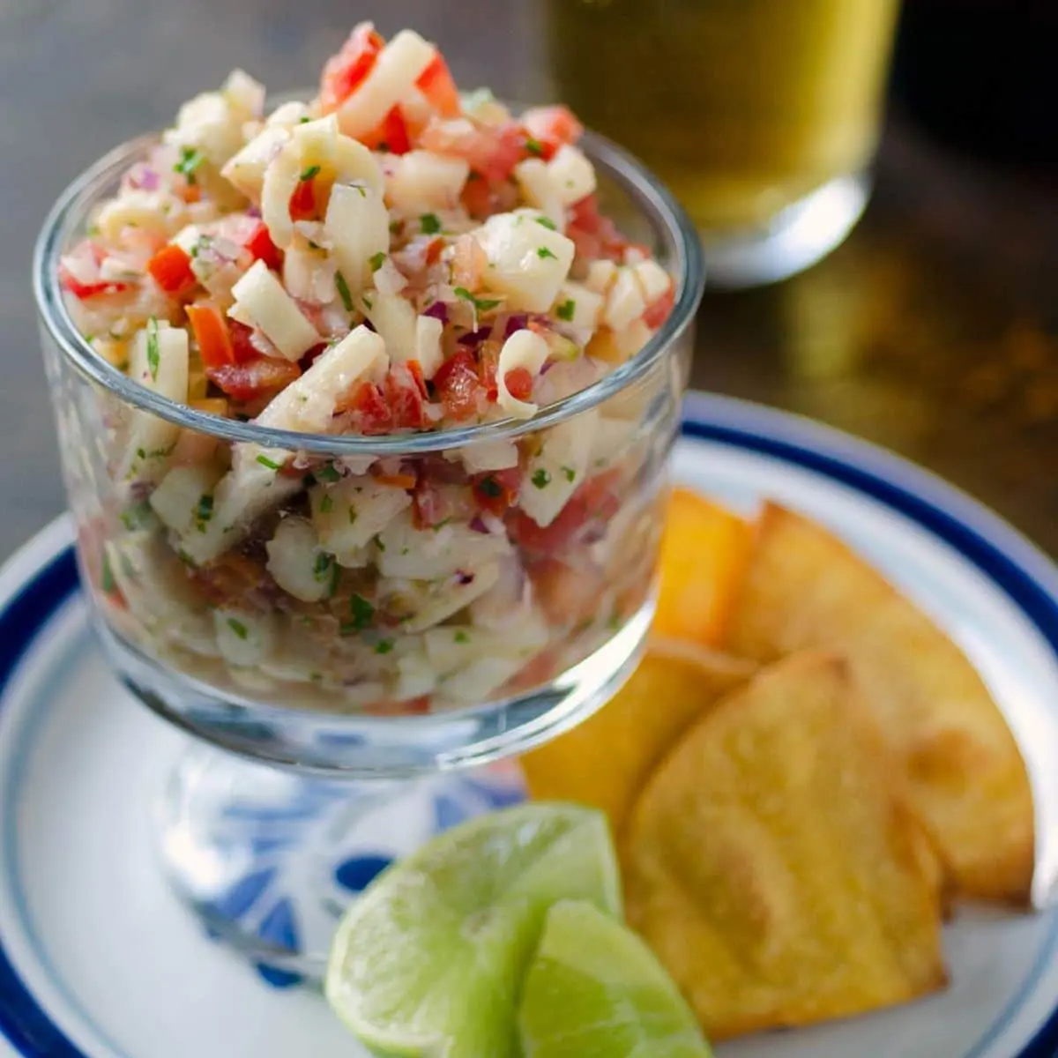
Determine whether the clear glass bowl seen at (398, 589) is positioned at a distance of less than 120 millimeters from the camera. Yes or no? No.
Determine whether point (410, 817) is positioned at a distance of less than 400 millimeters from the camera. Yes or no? Yes.
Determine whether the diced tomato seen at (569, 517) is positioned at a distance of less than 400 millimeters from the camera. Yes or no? Yes.
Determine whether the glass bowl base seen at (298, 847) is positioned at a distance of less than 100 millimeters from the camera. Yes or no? No.
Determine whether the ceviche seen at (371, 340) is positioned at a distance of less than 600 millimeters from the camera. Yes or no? Yes.
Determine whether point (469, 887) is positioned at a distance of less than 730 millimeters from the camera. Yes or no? Yes.
